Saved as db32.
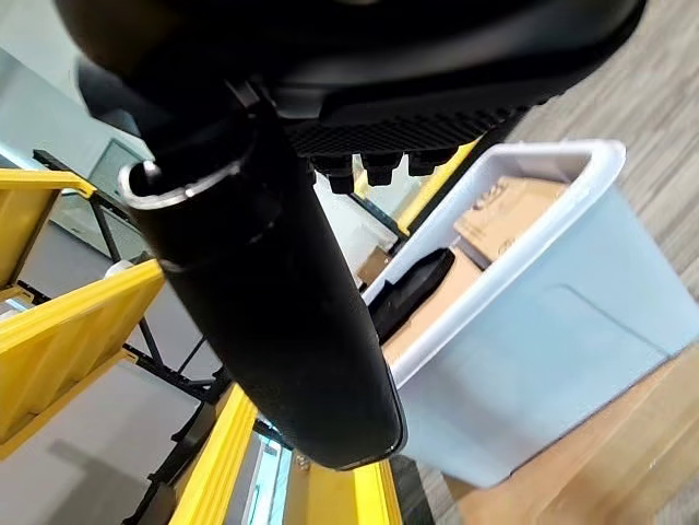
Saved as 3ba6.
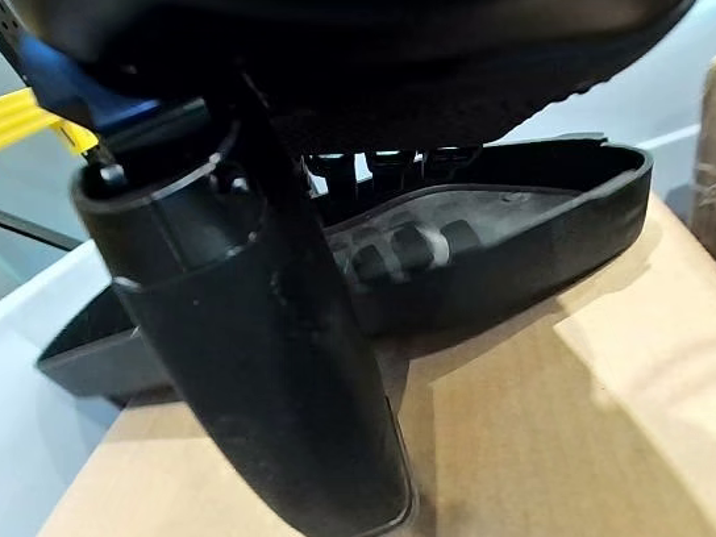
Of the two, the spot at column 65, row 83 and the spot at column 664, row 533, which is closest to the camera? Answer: The spot at column 65, row 83
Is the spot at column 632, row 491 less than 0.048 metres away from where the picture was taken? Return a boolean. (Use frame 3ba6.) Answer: False
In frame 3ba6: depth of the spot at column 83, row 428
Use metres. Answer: 0.189 metres
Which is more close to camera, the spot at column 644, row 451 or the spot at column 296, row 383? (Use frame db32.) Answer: The spot at column 296, row 383
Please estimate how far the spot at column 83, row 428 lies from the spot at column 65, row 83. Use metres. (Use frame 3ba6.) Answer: 0.199 metres
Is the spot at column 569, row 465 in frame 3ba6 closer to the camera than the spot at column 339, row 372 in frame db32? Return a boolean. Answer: False
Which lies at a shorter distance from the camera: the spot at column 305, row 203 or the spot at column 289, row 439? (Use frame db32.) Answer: The spot at column 305, row 203
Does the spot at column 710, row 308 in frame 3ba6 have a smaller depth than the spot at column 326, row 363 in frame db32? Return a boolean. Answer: False
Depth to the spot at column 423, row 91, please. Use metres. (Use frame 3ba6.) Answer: 0.065 metres
